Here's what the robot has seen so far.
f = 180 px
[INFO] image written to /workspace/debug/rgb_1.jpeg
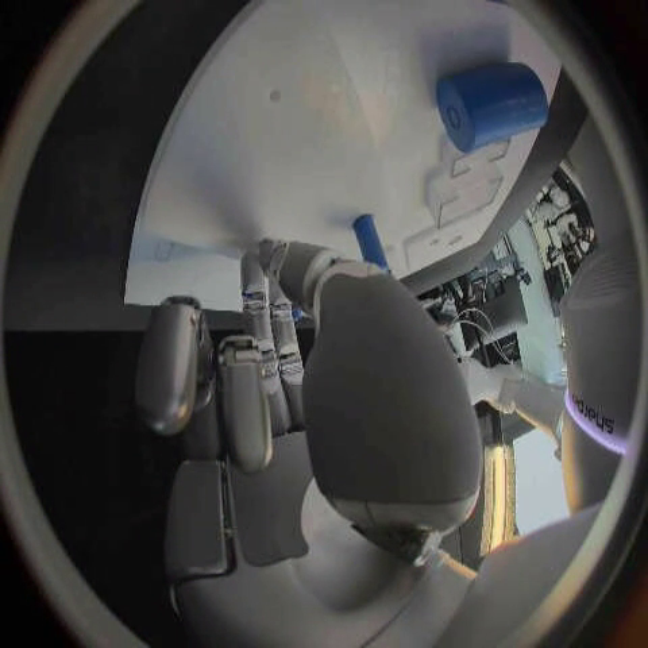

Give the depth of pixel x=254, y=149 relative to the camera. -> 6.9 cm
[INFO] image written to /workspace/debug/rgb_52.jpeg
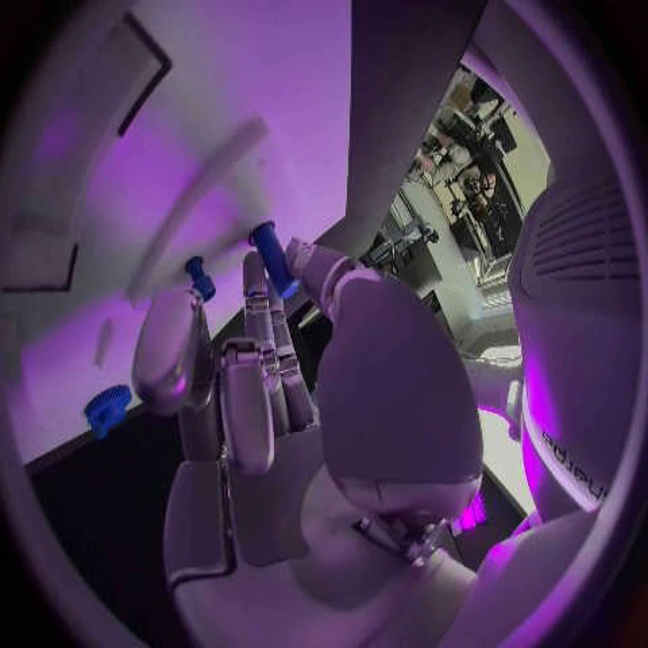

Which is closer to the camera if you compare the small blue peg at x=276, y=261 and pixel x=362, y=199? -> the small blue peg at x=276, y=261
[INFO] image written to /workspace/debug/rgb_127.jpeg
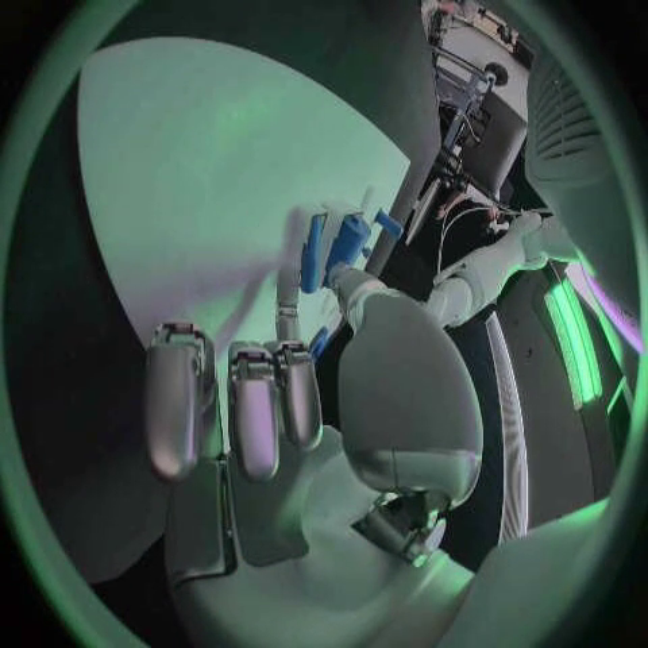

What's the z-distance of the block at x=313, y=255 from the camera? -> 12.9 cm
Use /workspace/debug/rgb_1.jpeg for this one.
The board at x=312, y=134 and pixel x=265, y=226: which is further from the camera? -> pixel x=265, y=226
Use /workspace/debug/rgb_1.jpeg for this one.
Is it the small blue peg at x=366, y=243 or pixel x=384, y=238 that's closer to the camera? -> the small blue peg at x=366, y=243
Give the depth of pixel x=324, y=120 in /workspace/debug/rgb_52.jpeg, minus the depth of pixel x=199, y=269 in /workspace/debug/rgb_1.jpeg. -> -5.6 cm
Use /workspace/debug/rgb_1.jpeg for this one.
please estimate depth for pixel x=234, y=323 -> 31.9 cm
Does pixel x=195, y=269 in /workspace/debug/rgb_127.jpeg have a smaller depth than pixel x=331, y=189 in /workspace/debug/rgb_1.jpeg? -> yes
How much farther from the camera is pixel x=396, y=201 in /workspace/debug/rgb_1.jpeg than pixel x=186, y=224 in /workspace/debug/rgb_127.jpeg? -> 7.3 cm
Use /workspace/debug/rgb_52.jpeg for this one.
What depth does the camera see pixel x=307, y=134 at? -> 8.0 cm
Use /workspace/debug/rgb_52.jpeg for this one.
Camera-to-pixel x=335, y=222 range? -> 21.6 cm
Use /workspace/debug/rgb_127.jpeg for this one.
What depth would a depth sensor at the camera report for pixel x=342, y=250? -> 15.1 cm
